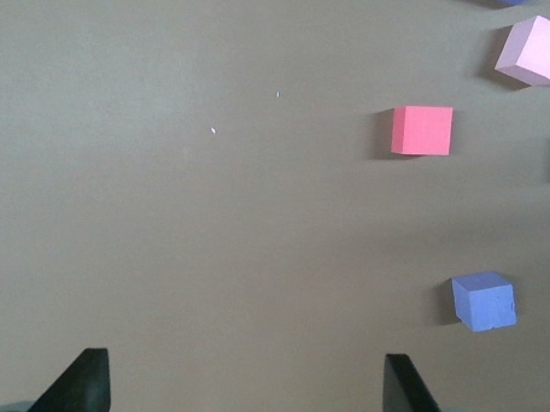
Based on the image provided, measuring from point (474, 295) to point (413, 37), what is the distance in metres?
0.355

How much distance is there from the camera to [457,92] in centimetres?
63.4

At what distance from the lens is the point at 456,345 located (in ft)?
2.286

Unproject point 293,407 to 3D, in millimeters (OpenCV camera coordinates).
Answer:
(29, 307, 712)

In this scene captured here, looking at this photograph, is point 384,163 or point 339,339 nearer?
point 384,163

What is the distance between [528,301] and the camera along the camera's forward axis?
686 millimetres

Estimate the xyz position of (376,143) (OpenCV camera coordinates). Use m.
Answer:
(0.141, -0.086, 0.645)

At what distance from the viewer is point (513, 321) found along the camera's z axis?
62.8cm

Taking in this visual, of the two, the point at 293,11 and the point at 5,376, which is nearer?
the point at 293,11

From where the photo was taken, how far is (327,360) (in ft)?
2.295

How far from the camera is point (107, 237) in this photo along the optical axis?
665mm

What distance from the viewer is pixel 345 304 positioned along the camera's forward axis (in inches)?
26.97

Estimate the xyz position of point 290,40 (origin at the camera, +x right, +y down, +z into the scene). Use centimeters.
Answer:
(2.0, -22.1, 62.0)

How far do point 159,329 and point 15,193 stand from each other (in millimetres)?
282

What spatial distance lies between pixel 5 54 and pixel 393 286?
62.6 cm

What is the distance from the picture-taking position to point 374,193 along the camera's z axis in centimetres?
65.7

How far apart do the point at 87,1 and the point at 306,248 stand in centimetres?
44.6

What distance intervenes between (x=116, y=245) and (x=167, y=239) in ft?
0.241

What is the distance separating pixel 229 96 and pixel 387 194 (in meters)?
0.258

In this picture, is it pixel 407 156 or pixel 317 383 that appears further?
pixel 317 383

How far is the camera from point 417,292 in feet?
2.240
